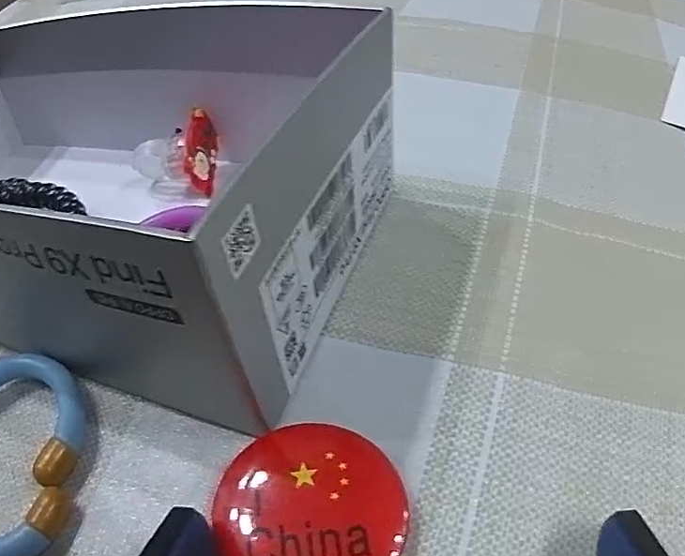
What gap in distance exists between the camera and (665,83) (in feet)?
0.797

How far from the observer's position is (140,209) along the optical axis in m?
0.194

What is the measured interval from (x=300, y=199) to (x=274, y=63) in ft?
0.243

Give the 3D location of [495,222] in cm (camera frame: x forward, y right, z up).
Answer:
(17.7, 4.8, 1.8)

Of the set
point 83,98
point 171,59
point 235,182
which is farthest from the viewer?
point 83,98

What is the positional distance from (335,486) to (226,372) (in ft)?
0.106

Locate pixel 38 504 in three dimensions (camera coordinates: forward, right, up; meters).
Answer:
(0.115, -0.073, -0.050)

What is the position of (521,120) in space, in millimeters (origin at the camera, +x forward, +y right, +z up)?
(218, 69, 65)

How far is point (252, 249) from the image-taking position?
0.105 meters

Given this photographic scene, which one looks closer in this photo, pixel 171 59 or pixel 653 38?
pixel 171 59

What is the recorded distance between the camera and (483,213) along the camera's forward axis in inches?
7.09

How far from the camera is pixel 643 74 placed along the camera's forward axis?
249 millimetres

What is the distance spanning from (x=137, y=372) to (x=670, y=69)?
0.931 ft

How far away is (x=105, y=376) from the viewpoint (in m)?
0.141

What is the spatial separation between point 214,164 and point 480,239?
95mm

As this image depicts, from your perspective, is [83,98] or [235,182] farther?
[83,98]

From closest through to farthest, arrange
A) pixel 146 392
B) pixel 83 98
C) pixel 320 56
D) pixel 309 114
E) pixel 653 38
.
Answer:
pixel 309 114
pixel 146 392
pixel 320 56
pixel 83 98
pixel 653 38

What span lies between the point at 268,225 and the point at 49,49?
156mm

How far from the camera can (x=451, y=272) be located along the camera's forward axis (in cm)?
16.4

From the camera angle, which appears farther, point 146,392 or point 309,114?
point 146,392

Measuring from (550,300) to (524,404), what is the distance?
0.036 metres

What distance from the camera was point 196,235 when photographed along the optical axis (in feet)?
0.285

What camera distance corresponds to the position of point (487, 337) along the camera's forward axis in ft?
0.482
